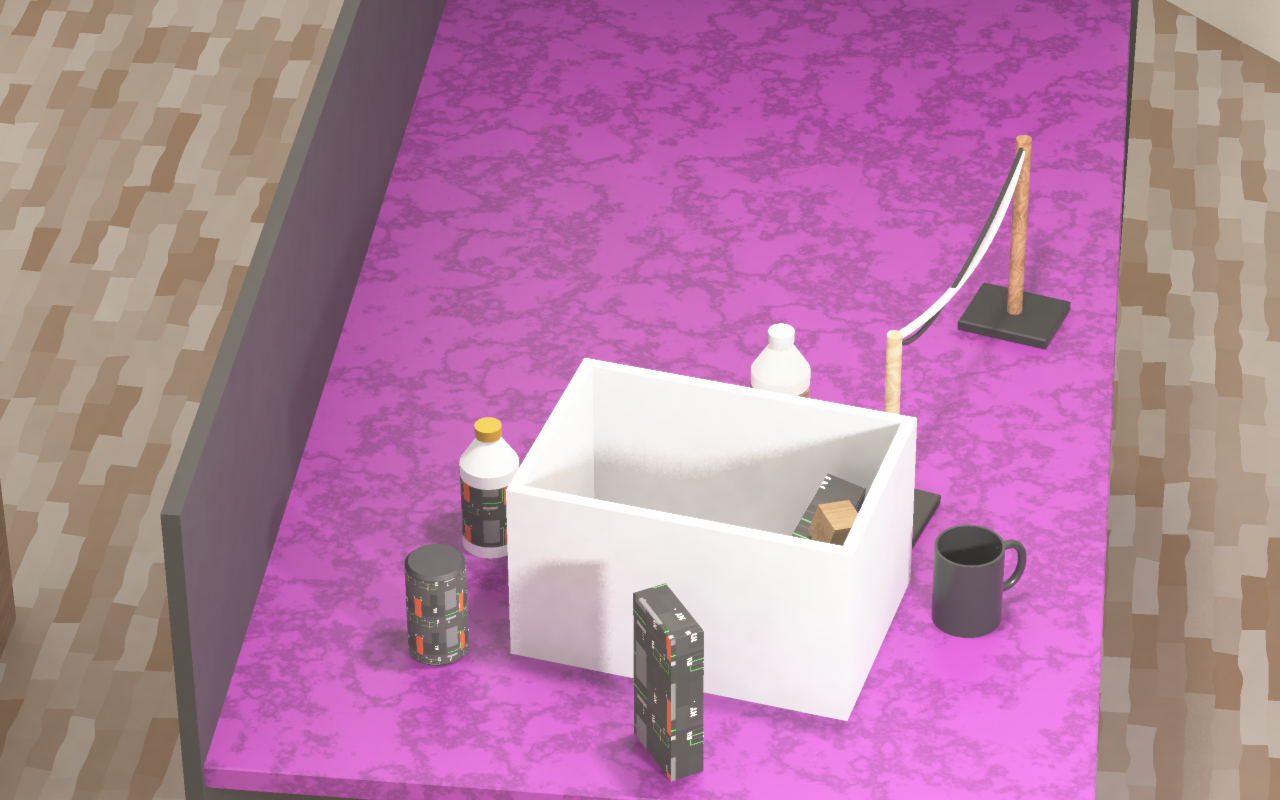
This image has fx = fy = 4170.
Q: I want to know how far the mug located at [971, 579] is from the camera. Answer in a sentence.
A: I'd estimate 4.51 meters.
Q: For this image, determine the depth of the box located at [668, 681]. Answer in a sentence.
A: It's about 4.29 meters away.
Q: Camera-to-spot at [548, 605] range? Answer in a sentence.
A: The camera is 4.48 meters from the spot at [548, 605].
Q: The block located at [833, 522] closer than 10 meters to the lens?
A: yes
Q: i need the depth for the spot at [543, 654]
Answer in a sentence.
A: The spot at [543, 654] sits about 4.52 meters away.
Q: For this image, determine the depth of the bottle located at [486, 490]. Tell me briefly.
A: Depth: 4.62 meters.
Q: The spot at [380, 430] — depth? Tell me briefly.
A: Approximately 4.88 meters.
